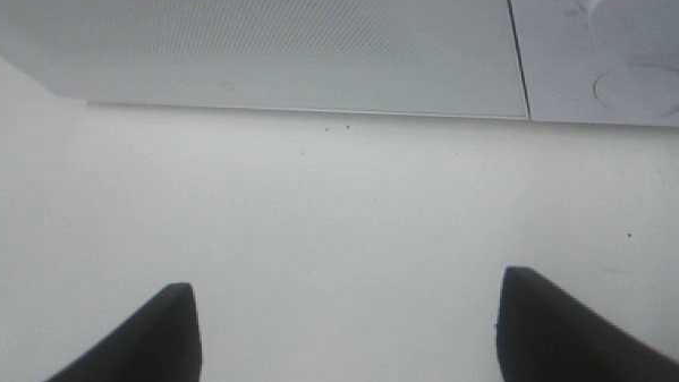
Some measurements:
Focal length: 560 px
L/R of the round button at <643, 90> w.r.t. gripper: right
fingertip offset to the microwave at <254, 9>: left 32 mm, then up 49 mm, then forward 155 mm
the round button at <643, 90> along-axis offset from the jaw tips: 116 mm
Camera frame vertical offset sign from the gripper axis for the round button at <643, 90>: up
